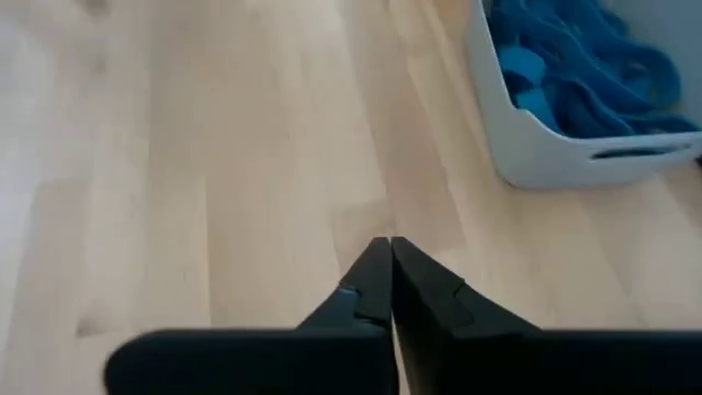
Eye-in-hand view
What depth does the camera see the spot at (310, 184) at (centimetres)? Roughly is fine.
28 cm
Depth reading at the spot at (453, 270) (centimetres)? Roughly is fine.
25 cm
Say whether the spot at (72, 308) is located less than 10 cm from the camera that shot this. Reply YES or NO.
NO
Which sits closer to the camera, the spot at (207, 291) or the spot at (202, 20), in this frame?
The spot at (207, 291)
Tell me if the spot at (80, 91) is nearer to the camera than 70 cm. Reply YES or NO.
YES
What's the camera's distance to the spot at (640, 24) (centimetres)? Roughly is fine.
29 cm
